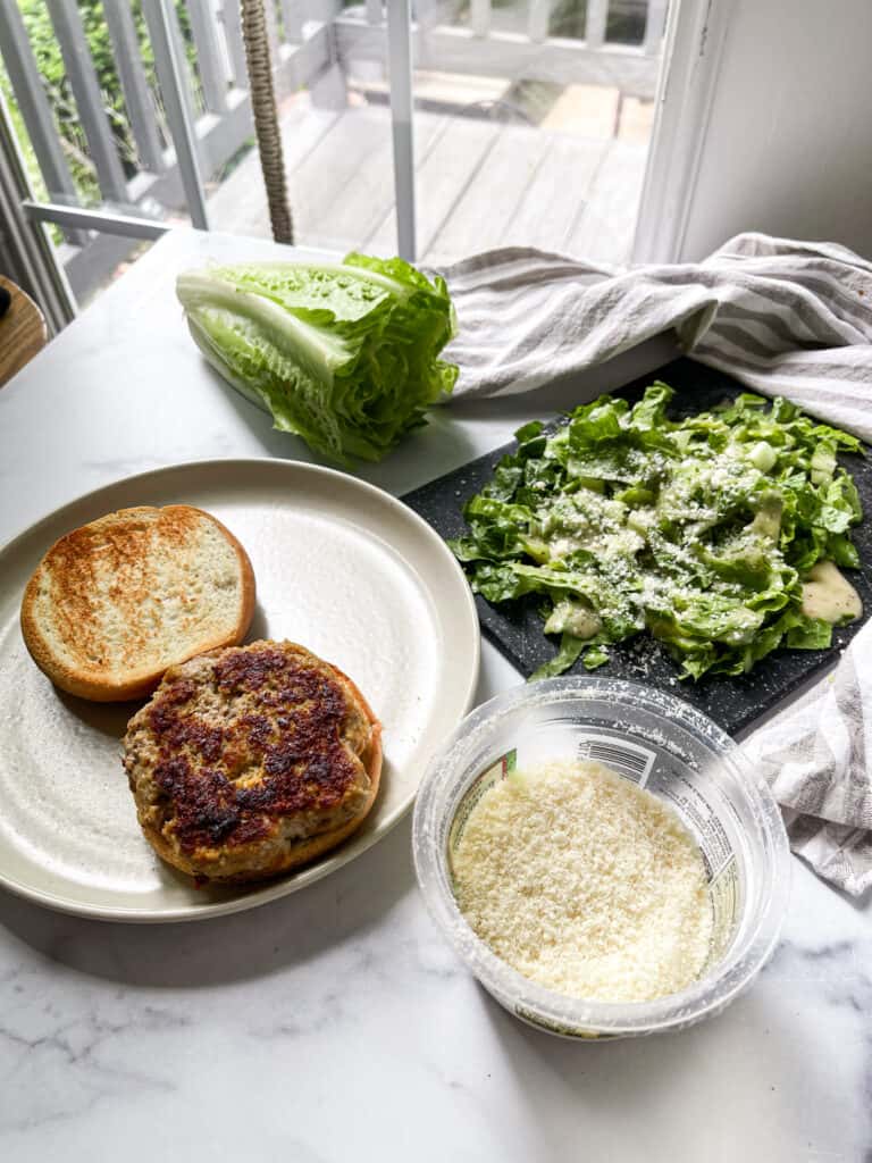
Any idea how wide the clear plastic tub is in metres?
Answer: 0.116 metres.
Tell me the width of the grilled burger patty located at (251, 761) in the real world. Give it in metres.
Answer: 0.085 metres.
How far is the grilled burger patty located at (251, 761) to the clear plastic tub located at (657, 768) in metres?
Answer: 0.139 metres.
